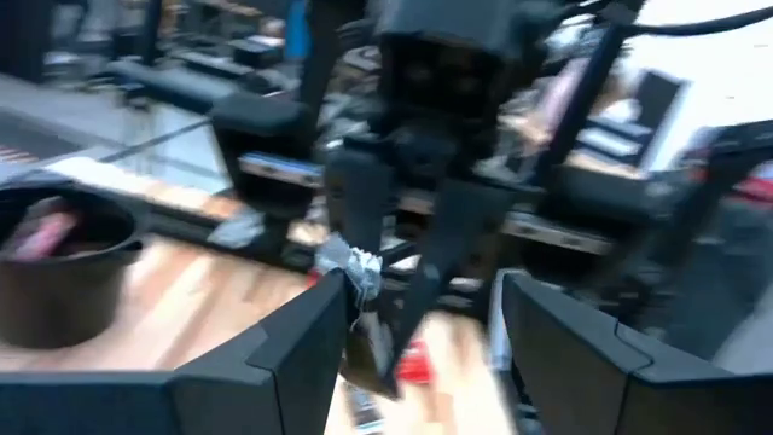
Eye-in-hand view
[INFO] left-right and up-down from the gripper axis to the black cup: 30 cm left, then 12 cm down
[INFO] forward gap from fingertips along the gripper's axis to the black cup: 20 cm
